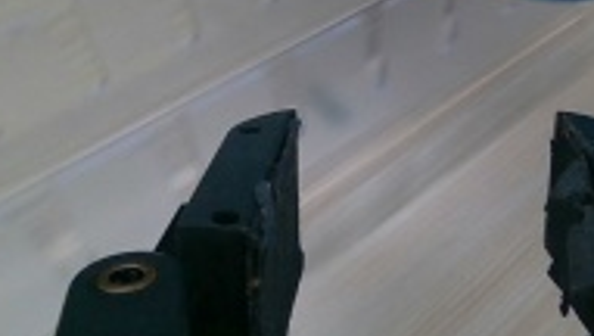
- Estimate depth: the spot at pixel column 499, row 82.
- 0.29 m
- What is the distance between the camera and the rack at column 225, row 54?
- 0.28 m
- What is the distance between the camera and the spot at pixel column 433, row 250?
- 0.24 m
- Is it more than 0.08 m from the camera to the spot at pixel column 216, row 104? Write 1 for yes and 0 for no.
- 1
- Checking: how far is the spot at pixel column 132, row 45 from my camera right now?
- 0.25 m
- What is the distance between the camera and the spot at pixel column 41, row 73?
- 0.23 m
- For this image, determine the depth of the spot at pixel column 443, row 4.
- 0.24 m
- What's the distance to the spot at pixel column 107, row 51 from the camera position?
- 0.24 m
